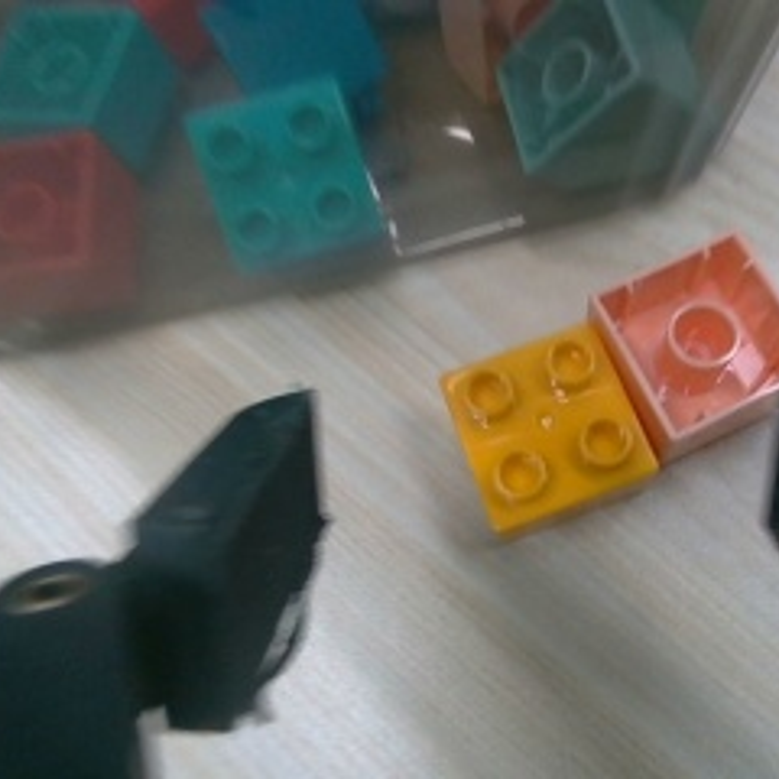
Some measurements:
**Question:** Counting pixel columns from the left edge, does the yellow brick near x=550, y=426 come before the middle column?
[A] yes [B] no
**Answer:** B

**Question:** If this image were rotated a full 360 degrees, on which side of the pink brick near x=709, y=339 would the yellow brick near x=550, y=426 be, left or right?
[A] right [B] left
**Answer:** B

